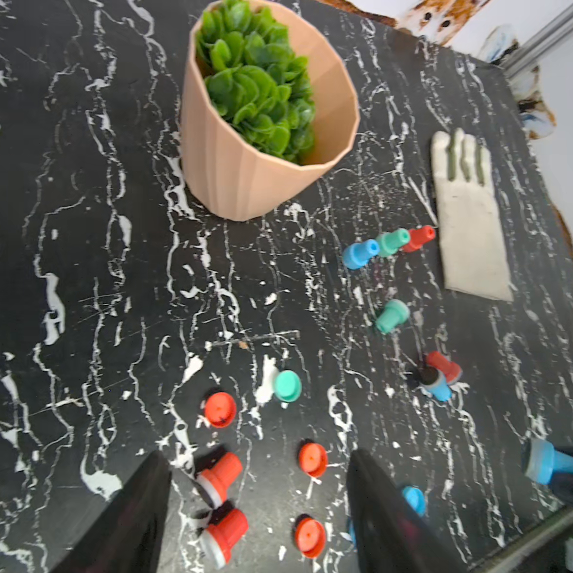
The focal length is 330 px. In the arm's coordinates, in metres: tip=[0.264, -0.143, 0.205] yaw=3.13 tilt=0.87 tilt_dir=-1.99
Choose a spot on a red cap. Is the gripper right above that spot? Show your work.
Red cap: at (309, 532)
Going straight down, the gripper lands at: (163, 422)
Gap right in the picture ≈ 0.130 m
Gap up in the picture ≈ -0.088 m
Picture right, in the arm's axes = (cos(yaw), sin(yaw)) = (cos(3.13), sin(3.13)) = (-1.000, 0.012)
Picture up, in the arm's axes = (-sin(yaw), cos(yaw)) = (-0.012, -1.000)
Move = gap right · picture right + gap up · picture up = 0.130 · (-1.000, 0.012) + (-0.088) · (-0.012, -1.000) = (-0.129, 0.090) m
Target = tip + move = (0.264, -0.143) + (-0.129, 0.090) = (0.135, -0.053) m
Distance to move = √((-0.129)² + 0.090²) = 0.157 m
Lined up (within 0.02 m)? 0.157 ≥ 0.02, so no
